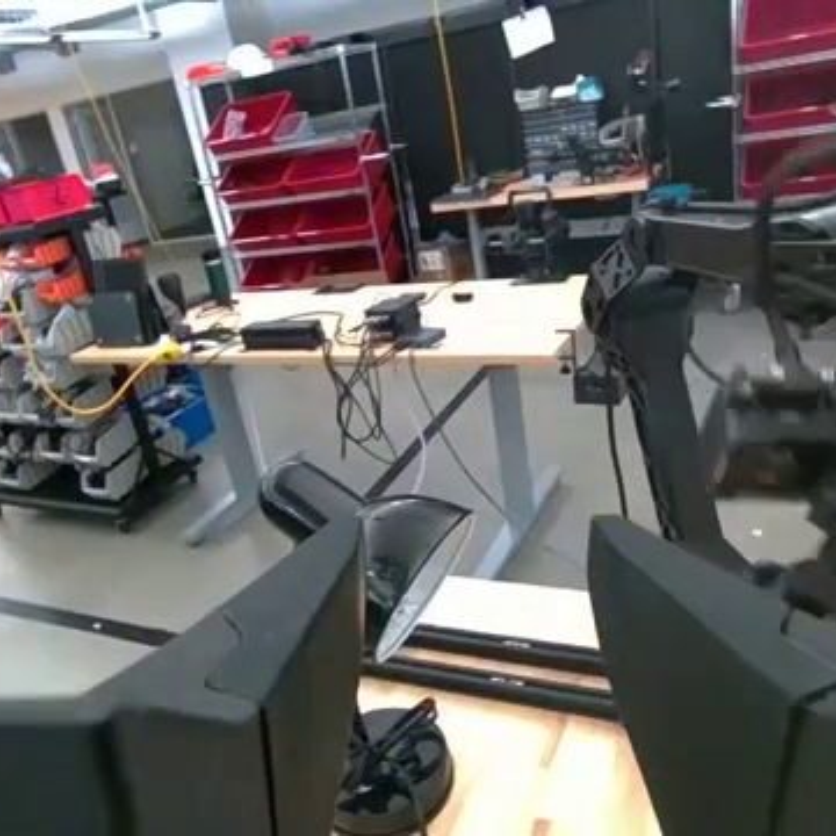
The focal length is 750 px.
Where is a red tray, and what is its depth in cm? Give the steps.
Location: (265, 107)
Edges: (209, 133), (282, 116)
Span in pixels = sqrt((282 - 209)^2 + (133 - 116)^2) = 75 px
True span: about 51.7 cm
Depth = focal length * true span / span in pixels = 750 * 51.7 / 75 = 517.0 cm
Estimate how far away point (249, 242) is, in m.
5.179
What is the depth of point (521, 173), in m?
4.639
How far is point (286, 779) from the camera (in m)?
0.065
